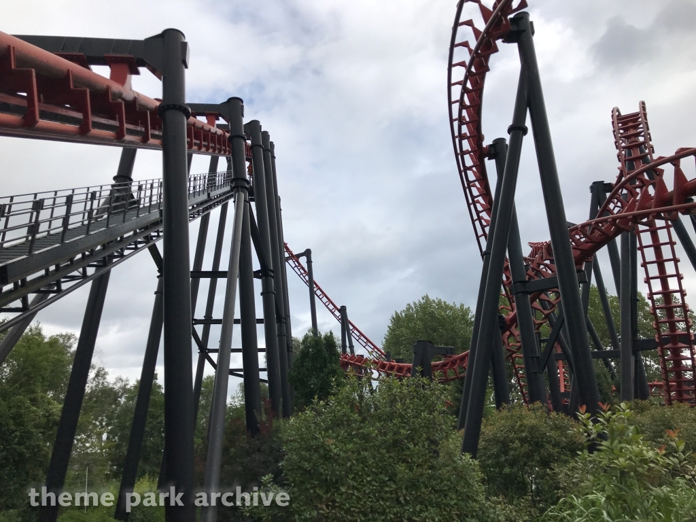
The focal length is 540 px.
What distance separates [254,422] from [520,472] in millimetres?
4886

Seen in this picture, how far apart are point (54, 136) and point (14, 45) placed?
1415mm

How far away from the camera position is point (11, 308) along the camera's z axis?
6215mm

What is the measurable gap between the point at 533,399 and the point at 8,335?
9358 mm

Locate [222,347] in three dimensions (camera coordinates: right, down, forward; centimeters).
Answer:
(-184, 127, 794)

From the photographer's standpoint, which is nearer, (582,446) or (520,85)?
(582,446)

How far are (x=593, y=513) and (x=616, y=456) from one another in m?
0.52

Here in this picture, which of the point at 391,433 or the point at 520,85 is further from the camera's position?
the point at 520,85

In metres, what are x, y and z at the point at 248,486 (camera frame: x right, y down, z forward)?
(-1.55, 3.51, 8.42)

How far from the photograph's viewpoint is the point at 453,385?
93.6ft

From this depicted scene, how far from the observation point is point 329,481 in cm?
532

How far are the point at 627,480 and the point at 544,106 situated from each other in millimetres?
6275

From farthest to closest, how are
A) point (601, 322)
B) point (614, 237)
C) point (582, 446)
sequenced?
point (601, 322) → point (614, 237) → point (582, 446)

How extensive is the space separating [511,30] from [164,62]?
588 centimetres

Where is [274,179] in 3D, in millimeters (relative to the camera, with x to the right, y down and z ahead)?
(-2565, -2875, 18984)

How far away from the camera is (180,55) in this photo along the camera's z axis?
23.1 feet

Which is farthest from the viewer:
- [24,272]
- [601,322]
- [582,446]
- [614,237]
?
[601,322]

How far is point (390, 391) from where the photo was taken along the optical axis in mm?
6113

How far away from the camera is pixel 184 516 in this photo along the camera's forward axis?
5383 mm

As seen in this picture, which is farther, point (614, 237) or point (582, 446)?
point (614, 237)

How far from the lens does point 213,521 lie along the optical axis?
21.4 ft

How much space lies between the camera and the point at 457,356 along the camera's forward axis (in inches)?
741

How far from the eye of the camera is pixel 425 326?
36.8 metres
